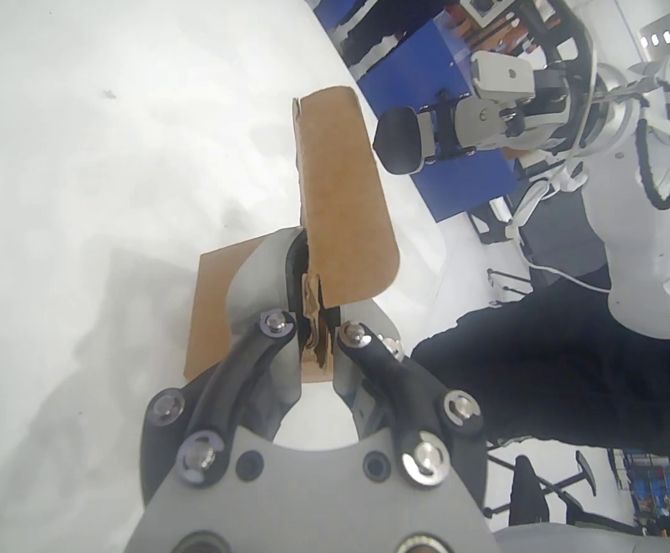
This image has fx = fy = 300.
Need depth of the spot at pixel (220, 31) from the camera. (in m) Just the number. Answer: 0.325
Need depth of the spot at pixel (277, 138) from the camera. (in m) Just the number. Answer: 0.352
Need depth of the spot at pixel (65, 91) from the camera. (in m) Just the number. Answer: 0.190
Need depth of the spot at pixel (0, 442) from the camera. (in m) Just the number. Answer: 0.132
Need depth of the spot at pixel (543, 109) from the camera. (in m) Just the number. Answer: 0.192
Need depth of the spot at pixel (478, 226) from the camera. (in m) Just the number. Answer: 3.384
